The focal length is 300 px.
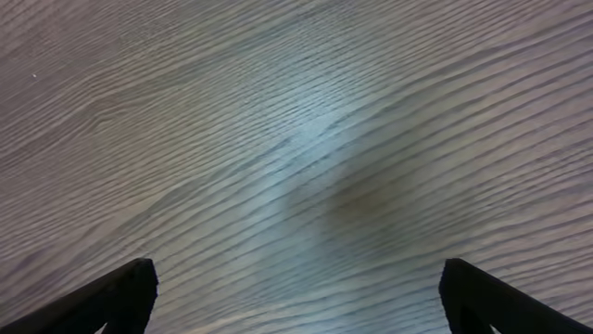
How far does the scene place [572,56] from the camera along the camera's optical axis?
0.217 m

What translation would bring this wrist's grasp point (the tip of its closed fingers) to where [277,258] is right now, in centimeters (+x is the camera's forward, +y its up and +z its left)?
(15.7, -4.3, 1.3)

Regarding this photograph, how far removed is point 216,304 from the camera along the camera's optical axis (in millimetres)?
261

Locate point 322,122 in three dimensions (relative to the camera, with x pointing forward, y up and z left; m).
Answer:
(0.243, 0.035, -0.023)

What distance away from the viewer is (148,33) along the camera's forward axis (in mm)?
261

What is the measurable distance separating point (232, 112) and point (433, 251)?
19.7 cm

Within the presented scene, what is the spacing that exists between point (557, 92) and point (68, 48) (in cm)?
40.8

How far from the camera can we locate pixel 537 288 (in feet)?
0.738

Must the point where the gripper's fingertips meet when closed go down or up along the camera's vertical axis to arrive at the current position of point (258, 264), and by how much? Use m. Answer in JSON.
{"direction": "down", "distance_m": 0.049}

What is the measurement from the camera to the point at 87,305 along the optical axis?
0.066 metres

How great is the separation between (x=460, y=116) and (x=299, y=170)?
0.428 ft

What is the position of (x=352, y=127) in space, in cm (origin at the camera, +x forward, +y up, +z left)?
(24.0, 3.1, -4.7)

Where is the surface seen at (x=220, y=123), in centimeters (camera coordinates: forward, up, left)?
(25.5, 3.6, 6.3)

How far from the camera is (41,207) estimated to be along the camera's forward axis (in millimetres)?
281

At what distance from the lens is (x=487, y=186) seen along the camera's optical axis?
0.228 m

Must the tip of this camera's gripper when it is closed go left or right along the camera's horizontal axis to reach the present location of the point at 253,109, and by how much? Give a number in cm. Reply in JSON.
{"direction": "left", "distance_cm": 3.3}

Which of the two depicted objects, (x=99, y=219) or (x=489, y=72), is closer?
(x=489, y=72)

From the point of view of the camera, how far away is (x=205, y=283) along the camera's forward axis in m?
0.261

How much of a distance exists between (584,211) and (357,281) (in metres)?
0.174

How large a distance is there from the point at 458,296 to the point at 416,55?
19.8 centimetres

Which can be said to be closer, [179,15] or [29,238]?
[179,15]

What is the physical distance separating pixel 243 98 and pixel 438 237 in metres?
0.192

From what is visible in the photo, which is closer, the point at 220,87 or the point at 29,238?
the point at 220,87

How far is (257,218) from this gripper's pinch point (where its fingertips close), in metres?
0.162

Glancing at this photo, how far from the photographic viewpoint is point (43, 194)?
28.1cm
